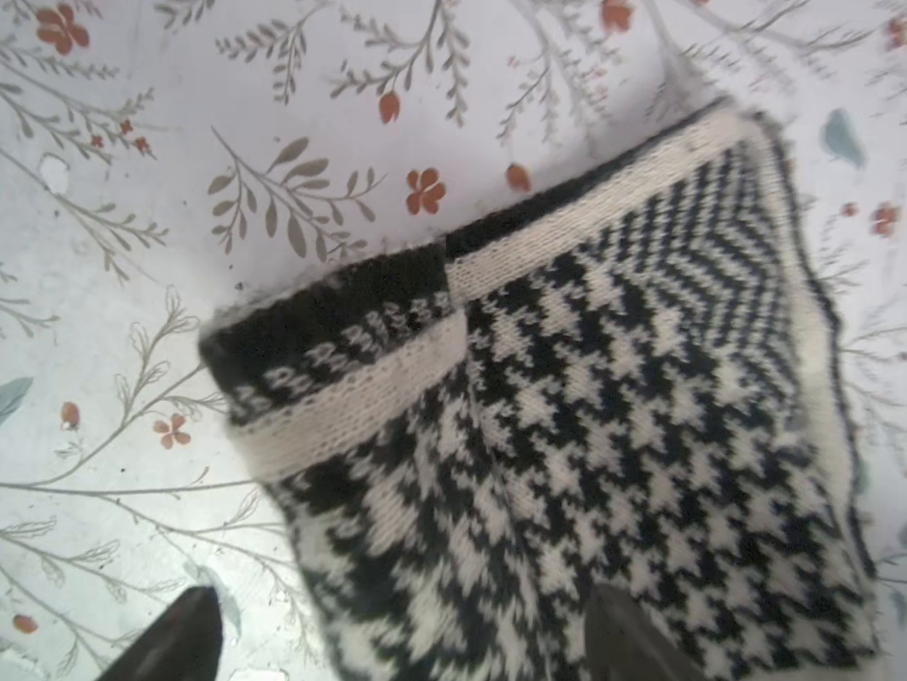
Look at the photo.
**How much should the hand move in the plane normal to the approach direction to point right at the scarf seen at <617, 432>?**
8.6 cm to the right, 3.8 cm down

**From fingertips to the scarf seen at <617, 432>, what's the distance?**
Approx. 13.9 cm

